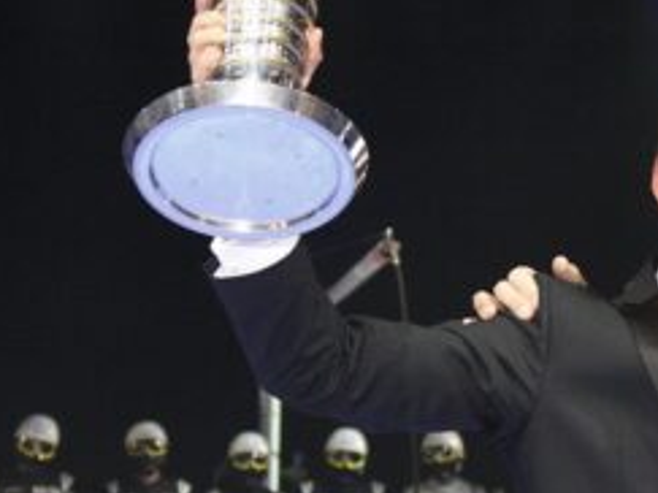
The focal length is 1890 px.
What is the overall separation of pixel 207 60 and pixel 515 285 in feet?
2.38

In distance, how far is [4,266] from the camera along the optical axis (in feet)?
45.7

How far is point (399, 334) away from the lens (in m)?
2.67

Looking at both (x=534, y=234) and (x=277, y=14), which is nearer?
(x=277, y=14)

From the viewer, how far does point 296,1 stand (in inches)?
94.2

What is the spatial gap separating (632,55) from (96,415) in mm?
4594

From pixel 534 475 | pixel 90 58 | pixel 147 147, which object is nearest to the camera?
pixel 147 147

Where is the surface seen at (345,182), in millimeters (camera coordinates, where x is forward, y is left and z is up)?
(2324, -20, 77)

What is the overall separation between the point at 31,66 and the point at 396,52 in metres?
2.52

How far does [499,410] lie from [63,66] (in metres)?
11.0

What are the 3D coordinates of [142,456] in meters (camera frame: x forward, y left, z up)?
(12.56, 1.19, -1.36)

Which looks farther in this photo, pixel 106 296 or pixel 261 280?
pixel 106 296

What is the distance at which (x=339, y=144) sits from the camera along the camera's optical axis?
223 centimetres

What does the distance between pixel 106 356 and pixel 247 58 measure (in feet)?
38.6

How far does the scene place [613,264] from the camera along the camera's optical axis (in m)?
13.5

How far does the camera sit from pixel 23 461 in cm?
1233

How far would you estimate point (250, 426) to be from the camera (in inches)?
550

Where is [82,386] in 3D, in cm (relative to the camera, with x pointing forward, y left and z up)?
(1393, 173, -100)

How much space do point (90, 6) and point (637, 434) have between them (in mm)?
10270

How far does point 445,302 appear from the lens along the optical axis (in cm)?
1373

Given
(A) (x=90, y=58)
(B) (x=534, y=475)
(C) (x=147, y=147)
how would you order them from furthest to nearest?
1. (A) (x=90, y=58)
2. (B) (x=534, y=475)
3. (C) (x=147, y=147)

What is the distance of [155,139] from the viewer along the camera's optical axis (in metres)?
2.24
